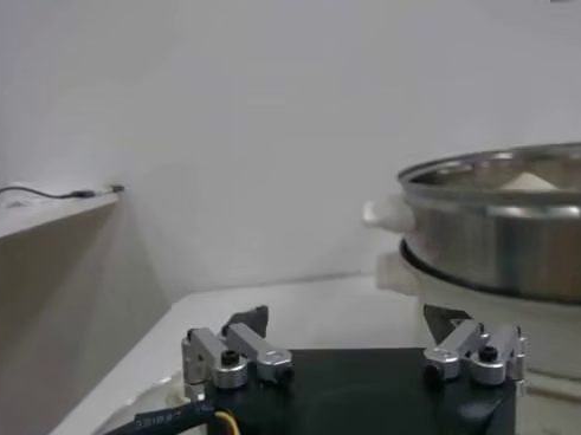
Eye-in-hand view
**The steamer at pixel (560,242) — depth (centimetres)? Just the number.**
22

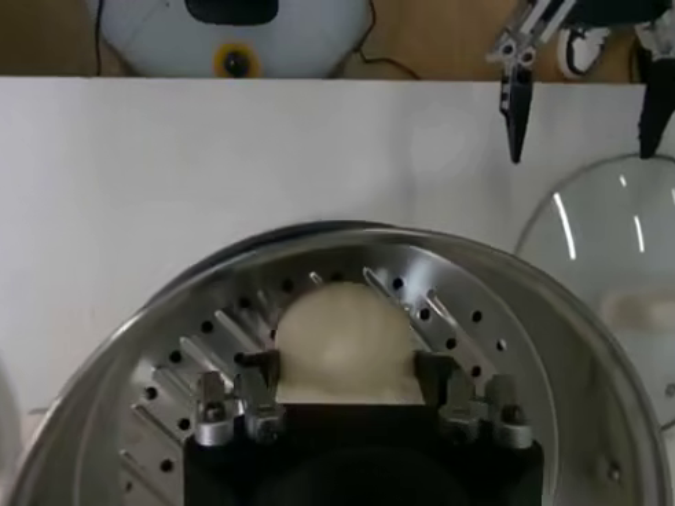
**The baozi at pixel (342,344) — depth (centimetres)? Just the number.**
22

